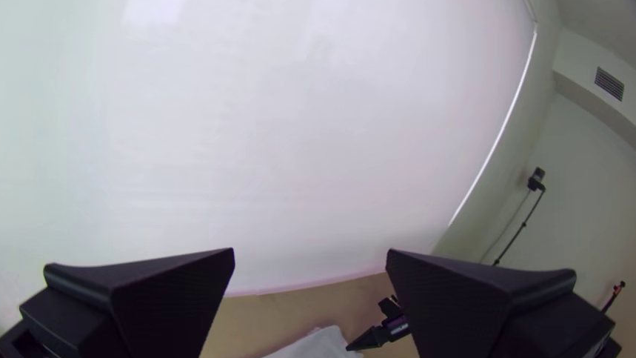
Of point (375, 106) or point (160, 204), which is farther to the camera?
point (375, 106)

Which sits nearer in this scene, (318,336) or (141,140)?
(141,140)

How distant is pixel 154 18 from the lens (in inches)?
8.99

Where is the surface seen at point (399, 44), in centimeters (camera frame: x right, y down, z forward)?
(15.4, -25.4, 41.9)

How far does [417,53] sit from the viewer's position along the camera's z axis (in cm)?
44.8

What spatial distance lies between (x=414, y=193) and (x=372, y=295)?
1.127ft

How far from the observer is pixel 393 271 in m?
0.098

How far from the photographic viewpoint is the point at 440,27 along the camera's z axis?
42.8cm

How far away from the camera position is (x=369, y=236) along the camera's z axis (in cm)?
73.9

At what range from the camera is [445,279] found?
0.208 ft

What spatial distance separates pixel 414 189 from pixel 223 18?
0.653 metres

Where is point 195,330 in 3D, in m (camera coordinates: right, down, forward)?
(-0.039, 0.049, 0.065)

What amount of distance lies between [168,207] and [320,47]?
37.1cm

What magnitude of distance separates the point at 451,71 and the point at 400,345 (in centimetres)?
73.9

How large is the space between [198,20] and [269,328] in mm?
625

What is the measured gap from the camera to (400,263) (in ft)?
0.303

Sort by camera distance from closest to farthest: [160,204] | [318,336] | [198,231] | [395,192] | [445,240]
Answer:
[160,204] < [198,231] < [318,336] < [395,192] < [445,240]

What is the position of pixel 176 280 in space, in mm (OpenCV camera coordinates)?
(-39, 28, 59)

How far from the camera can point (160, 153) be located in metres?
0.339

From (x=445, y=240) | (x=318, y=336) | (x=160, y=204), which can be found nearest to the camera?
(x=160, y=204)

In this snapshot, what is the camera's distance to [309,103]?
0.418 m

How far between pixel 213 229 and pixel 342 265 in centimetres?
43.6

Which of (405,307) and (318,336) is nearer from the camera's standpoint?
(405,307)
